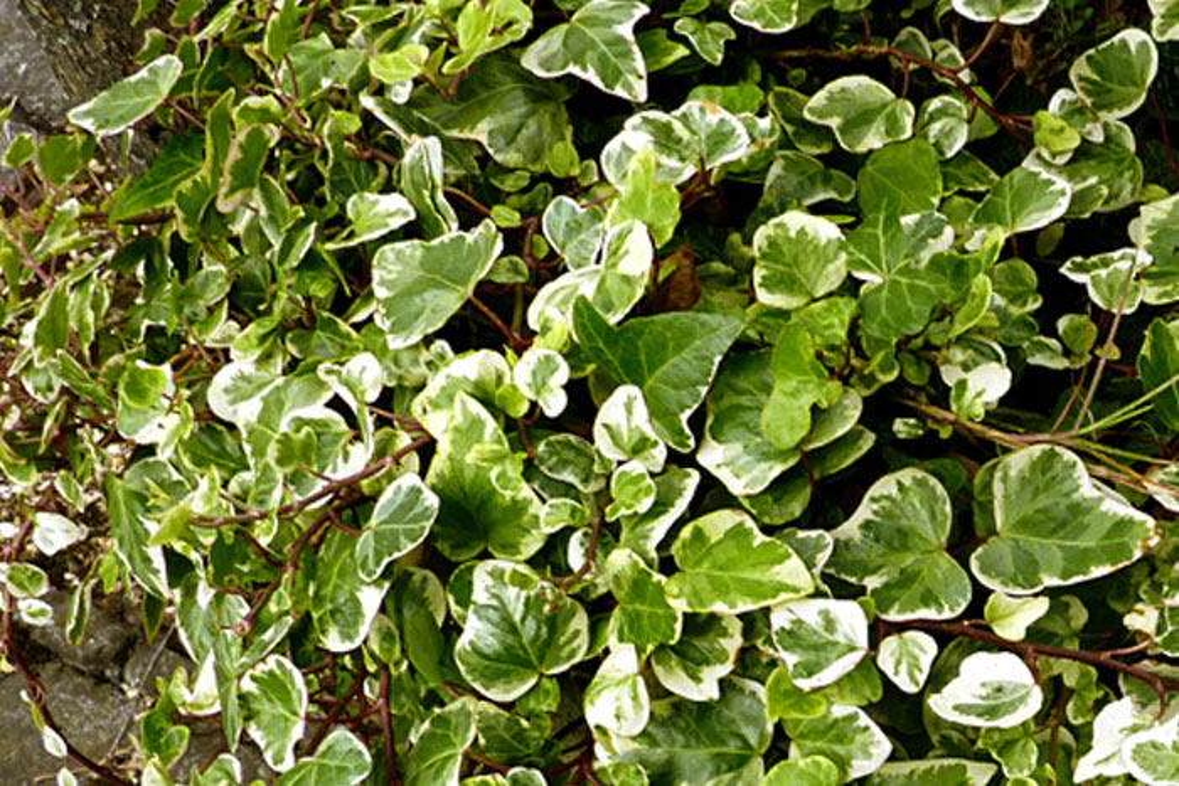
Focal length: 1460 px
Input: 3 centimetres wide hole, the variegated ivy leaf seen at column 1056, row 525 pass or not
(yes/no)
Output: no
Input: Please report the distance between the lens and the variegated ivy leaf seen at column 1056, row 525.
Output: 44.2 centimetres
